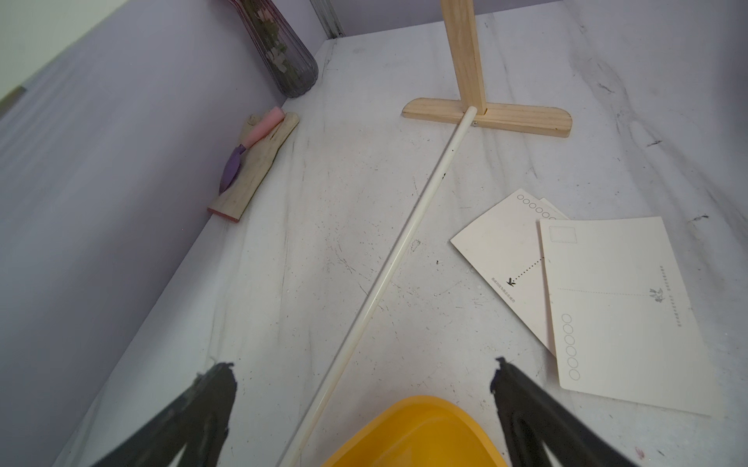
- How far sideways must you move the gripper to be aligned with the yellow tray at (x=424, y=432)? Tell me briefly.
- Should be 5.0 cm to the right.
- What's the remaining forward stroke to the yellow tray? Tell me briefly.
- Still 7.0 cm.
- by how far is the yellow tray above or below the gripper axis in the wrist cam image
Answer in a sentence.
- Go 16.7 cm down.
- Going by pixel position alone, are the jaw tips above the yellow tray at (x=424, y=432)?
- Yes.
